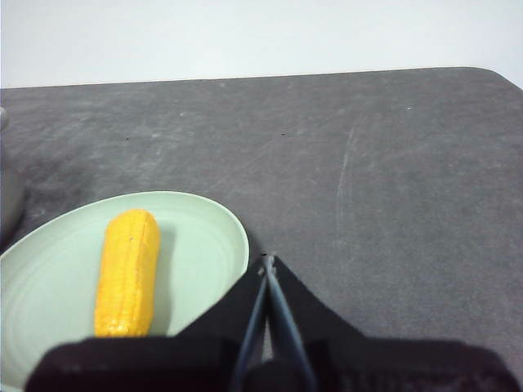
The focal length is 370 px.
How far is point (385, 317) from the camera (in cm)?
25.6
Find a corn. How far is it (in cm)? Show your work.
Location: (127, 273)
Edge pixels: (99, 270), (155, 276)
Span in the image = √((155 - 99)² + (276 - 270)²) = 56 px
Physical span ≈ 3.9 cm
Distance = focal length · physical span / span in the image = 370 · 3.9 / 56 = 25.8 cm
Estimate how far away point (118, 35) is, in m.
0.751
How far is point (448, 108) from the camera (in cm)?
55.3
